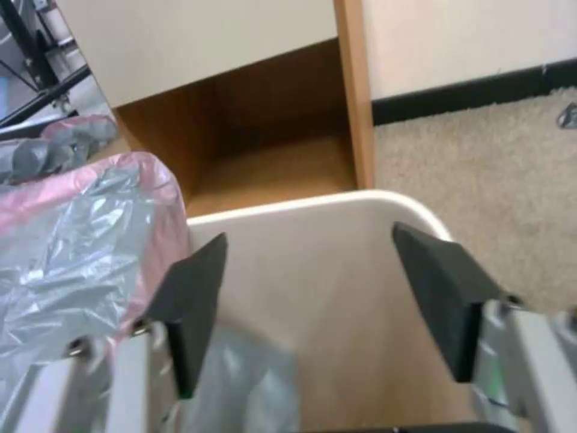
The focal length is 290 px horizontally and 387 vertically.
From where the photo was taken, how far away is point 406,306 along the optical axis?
0.711 feet

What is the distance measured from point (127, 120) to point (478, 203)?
63.5cm

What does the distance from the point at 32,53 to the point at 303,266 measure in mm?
2418

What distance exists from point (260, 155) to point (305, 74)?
18.5 centimetres

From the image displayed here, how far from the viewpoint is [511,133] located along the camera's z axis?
61.7cm

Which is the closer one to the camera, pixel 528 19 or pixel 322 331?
pixel 322 331

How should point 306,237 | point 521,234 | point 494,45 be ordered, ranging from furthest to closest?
point 494,45
point 521,234
point 306,237

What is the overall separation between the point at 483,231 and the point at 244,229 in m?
0.447

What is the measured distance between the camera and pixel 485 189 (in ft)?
1.796

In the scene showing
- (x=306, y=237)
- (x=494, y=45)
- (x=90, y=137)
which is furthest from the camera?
(x=90, y=137)

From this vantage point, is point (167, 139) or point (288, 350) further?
point (167, 139)

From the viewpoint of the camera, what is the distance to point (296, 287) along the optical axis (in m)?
0.251

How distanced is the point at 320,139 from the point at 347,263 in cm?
47.0

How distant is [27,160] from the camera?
3.423 feet

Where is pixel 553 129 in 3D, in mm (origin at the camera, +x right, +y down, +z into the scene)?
(542, -130, 593)

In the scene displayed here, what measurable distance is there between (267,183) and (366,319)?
15.94 inches

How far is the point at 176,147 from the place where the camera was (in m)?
0.621

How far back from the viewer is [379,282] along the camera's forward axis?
0.733 ft

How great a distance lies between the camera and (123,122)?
0.493 meters

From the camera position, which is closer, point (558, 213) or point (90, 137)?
point (558, 213)

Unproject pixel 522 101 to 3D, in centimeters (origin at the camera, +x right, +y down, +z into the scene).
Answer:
(54.3, -19.7, 67.1)

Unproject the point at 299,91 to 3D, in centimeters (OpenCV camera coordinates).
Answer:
(2.8, -23.2, 73.5)

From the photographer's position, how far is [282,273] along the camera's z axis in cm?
24.7
